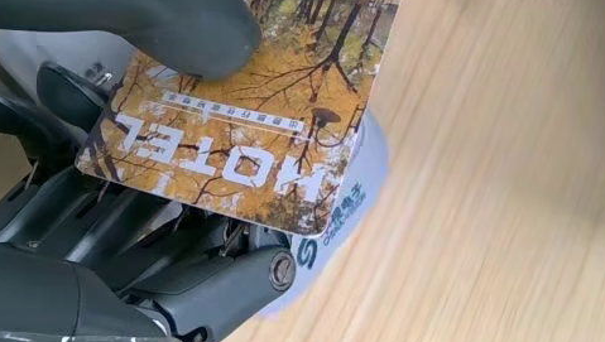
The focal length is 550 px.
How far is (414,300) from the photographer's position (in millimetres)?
245

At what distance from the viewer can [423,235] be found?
25.4cm

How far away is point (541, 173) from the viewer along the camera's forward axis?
301mm

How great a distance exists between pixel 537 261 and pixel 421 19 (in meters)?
0.14

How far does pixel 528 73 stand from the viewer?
0.31 meters

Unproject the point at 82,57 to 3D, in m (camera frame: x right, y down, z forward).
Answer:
(-0.074, -0.038, 0.174)

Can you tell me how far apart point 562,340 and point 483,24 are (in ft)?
0.55

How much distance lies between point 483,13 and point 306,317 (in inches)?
7.44

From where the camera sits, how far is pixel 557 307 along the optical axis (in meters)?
0.29

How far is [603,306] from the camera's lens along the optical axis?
30.9 centimetres

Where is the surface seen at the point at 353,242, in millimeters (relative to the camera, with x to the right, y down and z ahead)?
(21, 30, 234)

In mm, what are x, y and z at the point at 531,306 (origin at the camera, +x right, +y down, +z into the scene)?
(111, 66, 281)

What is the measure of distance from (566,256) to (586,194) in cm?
4.1

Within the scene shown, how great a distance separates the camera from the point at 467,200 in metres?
0.27

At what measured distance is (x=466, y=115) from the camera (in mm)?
280

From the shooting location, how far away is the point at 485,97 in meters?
0.29
